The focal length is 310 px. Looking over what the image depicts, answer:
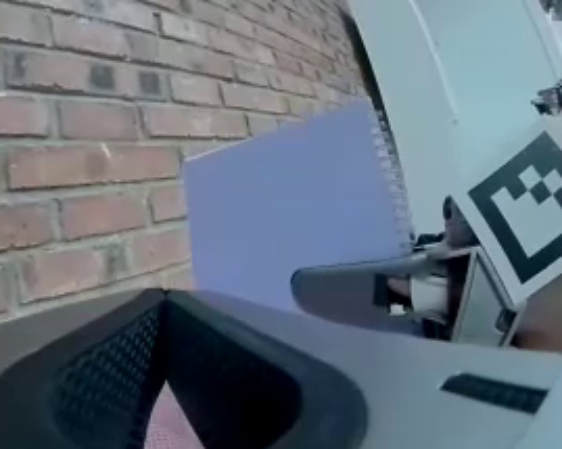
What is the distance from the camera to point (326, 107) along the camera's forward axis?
0.95 metres

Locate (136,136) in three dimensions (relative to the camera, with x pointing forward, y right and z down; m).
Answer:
(0.372, -0.186, -0.111)

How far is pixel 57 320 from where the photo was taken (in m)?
0.08

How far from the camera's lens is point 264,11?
28.14 inches

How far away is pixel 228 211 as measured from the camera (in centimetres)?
27.2

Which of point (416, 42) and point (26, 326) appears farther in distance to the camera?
point (416, 42)

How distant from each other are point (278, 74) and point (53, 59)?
1.831 feet

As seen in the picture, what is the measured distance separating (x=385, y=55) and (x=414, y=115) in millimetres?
288

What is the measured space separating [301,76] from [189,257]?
2.072ft

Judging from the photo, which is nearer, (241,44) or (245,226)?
(245,226)

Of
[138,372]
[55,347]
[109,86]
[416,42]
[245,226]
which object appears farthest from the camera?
[416,42]

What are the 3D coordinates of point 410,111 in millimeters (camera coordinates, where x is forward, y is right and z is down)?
(1296, 559, -436)

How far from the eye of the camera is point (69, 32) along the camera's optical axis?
0.922ft

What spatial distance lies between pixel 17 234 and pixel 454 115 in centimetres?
143.0

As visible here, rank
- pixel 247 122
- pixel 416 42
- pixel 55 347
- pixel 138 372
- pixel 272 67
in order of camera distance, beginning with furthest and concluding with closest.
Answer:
pixel 416 42 > pixel 272 67 > pixel 247 122 > pixel 138 372 > pixel 55 347

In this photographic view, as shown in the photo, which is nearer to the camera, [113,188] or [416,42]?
[113,188]

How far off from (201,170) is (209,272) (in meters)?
0.09

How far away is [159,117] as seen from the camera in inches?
15.96

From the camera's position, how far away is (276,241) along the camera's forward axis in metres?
0.26

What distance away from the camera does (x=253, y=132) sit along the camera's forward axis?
1.973 feet

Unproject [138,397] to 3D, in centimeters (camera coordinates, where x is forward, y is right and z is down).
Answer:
(9.4, -4.1, 5.8)

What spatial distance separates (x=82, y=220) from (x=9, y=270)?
0.315ft

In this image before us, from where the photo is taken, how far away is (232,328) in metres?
0.09
